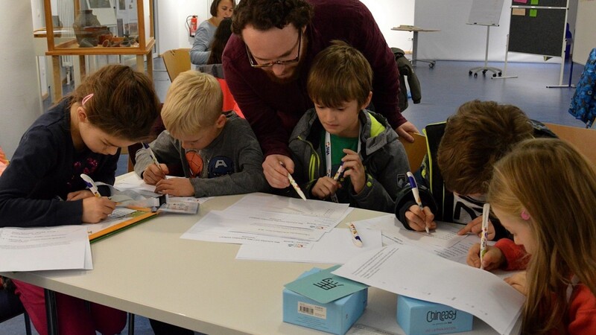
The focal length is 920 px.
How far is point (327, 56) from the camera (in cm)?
225.8
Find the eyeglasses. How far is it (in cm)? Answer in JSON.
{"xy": [275, 62], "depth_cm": 220.4}
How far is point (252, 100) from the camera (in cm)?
244.9
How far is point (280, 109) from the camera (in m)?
2.475
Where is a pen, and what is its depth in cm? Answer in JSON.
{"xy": [484, 231], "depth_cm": 179.0}
